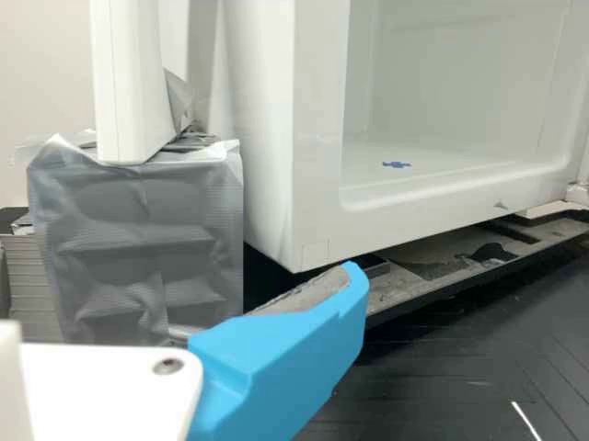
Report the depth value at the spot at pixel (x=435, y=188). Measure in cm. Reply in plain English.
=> The spot at pixel (x=435, y=188) has a depth from the camera of 28.2 centimetres.
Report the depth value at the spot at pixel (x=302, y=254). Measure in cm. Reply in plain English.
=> The spot at pixel (x=302, y=254) has a depth from the camera of 22.5 centimetres.
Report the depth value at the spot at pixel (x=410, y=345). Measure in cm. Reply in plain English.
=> The spot at pixel (x=410, y=345) has a depth from the camera of 23.0 centimetres.
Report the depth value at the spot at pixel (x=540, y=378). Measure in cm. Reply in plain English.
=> The spot at pixel (x=540, y=378) has a depth from the camera of 20.4 centimetres.
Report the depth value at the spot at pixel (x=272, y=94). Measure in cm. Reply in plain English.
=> The spot at pixel (x=272, y=94) has a depth from the camera of 20.7 centimetres.
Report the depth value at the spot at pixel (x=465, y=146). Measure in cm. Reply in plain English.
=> The spot at pixel (x=465, y=146) has a depth from the camera of 44.6 centimetres.
